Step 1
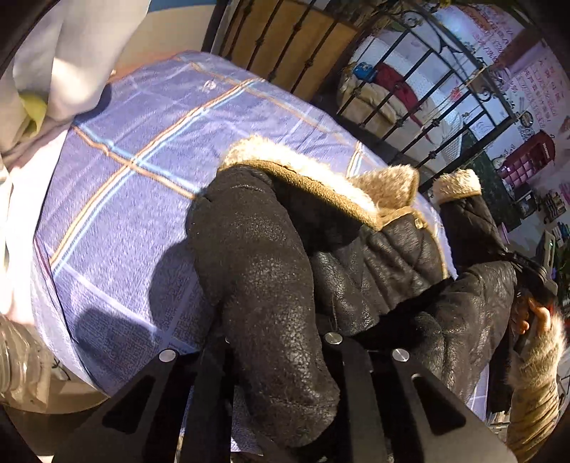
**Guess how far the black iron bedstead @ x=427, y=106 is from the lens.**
approximately 129.1 centimetres

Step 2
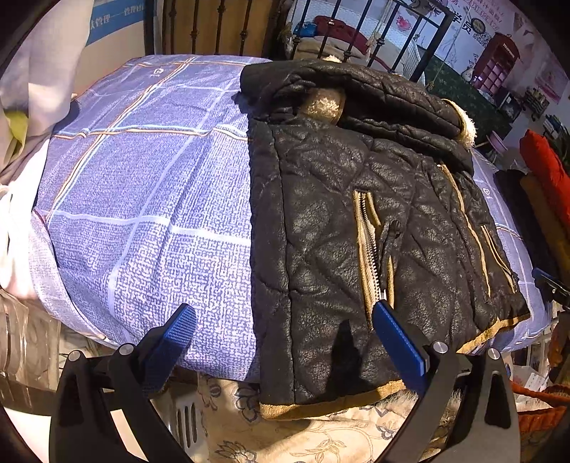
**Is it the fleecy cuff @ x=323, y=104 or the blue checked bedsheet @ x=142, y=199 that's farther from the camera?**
the fleecy cuff

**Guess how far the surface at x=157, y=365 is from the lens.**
approximately 6.6 centimetres

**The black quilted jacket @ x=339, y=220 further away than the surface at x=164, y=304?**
yes

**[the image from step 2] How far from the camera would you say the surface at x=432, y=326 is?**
approximately 13.1 centimetres

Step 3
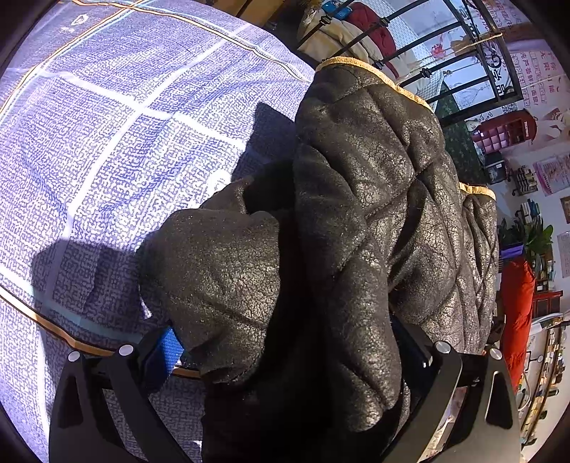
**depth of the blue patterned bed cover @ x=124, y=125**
approximately 11.7 centimetres

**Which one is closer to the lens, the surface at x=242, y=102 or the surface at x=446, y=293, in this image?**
the surface at x=446, y=293

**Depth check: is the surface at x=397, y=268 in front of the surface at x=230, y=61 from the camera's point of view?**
yes

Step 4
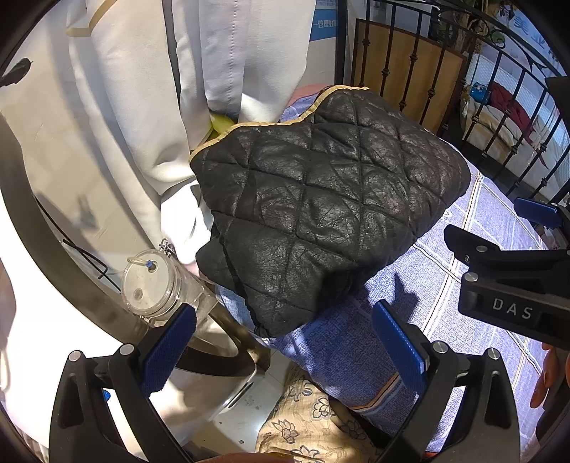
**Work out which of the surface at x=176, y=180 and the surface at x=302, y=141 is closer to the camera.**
the surface at x=302, y=141

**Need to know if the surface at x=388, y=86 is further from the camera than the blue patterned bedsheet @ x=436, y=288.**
yes

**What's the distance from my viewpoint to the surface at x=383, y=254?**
approximately 22.7 centimetres

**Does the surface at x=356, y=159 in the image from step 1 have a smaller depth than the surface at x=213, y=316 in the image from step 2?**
no

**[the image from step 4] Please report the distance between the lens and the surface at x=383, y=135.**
approximately 25.5 centimetres

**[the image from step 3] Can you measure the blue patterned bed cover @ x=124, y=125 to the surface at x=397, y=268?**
approximately 22.2 centimetres

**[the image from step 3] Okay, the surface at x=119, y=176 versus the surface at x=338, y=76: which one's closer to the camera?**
the surface at x=119, y=176

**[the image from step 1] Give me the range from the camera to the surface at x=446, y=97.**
approximately 125.1 centimetres

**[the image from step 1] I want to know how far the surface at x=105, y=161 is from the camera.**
approximately 20.7 centimetres

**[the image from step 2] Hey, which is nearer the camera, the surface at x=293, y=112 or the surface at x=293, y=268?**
the surface at x=293, y=268

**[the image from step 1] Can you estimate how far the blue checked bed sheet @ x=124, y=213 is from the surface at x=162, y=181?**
approximately 6.3 centimetres

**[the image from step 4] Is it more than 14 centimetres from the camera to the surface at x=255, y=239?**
yes

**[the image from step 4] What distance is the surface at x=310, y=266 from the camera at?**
approximately 20.7 centimetres

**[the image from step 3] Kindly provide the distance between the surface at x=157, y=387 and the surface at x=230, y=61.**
approximately 28.1 centimetres

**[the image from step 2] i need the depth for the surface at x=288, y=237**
approximately 16.6 centimetres

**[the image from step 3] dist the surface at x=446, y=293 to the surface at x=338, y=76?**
approximately 19.7 centimetres

